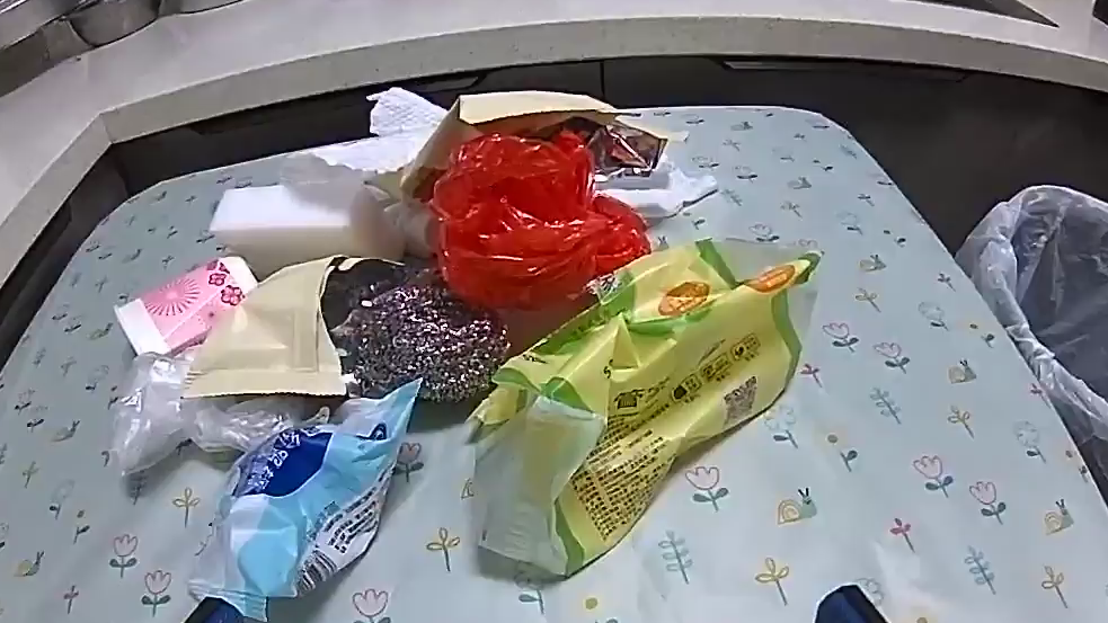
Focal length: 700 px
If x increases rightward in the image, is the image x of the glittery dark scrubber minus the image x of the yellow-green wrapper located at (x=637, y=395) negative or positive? negative
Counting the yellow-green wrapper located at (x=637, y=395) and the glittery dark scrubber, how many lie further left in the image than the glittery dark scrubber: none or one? none
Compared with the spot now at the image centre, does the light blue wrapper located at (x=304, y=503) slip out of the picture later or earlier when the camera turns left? later
